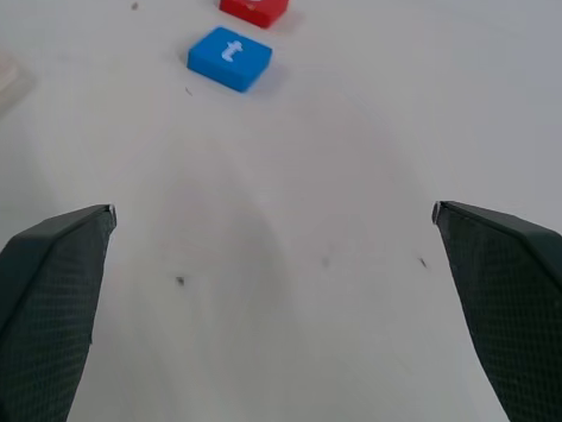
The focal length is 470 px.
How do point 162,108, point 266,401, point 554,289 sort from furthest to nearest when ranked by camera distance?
point 162,108, point 266,401, point 554,289

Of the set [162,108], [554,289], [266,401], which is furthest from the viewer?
[162,108]

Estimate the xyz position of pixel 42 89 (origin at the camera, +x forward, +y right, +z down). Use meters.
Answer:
(0.203, -0.108, -0.055)

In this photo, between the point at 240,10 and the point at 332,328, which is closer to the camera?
the point at 332,328

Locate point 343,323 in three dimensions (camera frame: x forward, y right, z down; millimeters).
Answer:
(166, 21, 39)

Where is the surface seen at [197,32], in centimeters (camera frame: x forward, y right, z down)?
(25.6, -4.7, -10.0)

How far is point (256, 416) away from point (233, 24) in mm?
212

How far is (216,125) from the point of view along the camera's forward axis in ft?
0.715

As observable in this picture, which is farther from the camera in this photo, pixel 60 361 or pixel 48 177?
pixel 48 177

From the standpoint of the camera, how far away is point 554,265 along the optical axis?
7.1cm

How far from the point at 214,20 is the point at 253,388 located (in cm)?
20.6

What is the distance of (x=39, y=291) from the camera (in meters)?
0.066

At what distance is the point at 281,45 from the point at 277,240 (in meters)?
0.135

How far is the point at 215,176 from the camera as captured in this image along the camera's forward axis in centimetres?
19.9

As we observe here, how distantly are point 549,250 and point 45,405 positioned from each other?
0.079 meters

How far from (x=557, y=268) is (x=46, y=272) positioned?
0.244ft

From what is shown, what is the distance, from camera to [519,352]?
7.7cm

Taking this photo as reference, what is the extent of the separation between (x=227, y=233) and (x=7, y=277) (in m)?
0.118

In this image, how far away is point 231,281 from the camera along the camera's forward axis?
17.0cm

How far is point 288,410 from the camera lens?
0.476 feet

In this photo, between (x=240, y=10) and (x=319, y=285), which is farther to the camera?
(x=240, y=10)

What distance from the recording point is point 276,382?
0.492 ft

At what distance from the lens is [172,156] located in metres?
0.200
